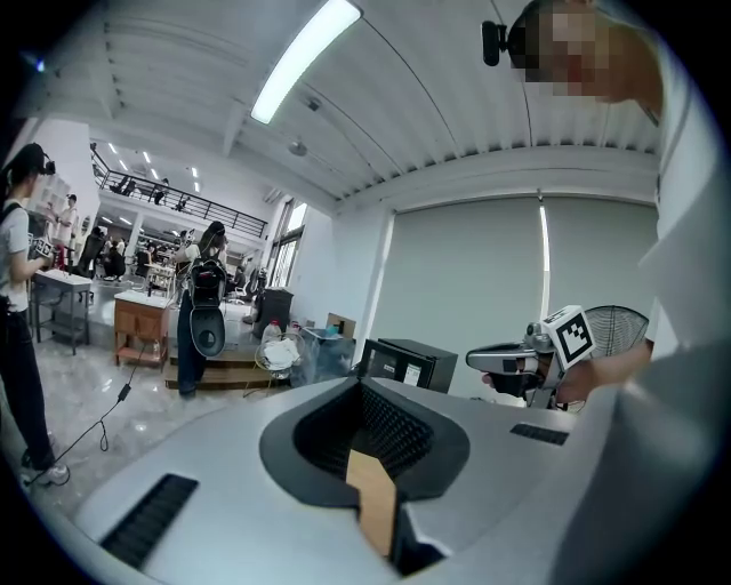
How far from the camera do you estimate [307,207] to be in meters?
4.142

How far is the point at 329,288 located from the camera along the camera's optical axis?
2.557 metres

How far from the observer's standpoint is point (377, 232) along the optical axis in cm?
210.6

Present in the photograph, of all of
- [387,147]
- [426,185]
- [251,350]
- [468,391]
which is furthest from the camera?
[251,350]

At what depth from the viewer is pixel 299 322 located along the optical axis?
2982mm

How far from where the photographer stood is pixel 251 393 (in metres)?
1.508

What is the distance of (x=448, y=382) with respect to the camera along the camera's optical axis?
911 mm

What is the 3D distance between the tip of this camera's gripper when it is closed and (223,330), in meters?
1.768

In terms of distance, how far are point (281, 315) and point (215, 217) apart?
4863 millimetres

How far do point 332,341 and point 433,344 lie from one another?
101.1 cm

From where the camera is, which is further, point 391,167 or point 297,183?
point 297,183

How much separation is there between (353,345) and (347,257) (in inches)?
47.11

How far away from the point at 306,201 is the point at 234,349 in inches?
92.62

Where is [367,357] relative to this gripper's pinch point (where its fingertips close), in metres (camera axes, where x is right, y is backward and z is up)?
(0.025, -0.809, -0.293)

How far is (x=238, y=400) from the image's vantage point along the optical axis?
1.328 meters

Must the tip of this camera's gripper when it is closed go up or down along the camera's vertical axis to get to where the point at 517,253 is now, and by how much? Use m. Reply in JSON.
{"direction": "up", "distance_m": 0.416}

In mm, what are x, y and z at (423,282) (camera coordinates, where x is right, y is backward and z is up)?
(664, -1799, 119)

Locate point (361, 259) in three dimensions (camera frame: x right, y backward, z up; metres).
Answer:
(0.003, -2.202, 0.437)

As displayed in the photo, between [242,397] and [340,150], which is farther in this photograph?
[340,150]

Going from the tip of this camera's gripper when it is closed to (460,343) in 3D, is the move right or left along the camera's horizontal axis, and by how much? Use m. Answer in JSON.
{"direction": "right", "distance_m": 0.913}

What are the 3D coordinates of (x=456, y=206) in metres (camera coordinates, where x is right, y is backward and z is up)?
(1.055, -1.670, 0.975)

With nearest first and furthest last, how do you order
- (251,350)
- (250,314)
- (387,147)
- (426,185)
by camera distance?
(387,147) → (426,185) → (251,350) → (250,314)

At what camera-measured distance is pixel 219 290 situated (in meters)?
1.316

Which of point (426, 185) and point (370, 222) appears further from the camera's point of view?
point (370, 222)

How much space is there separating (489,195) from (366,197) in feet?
5.048

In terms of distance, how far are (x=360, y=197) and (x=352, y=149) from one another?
2.544ft

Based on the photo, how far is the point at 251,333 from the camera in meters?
2.646
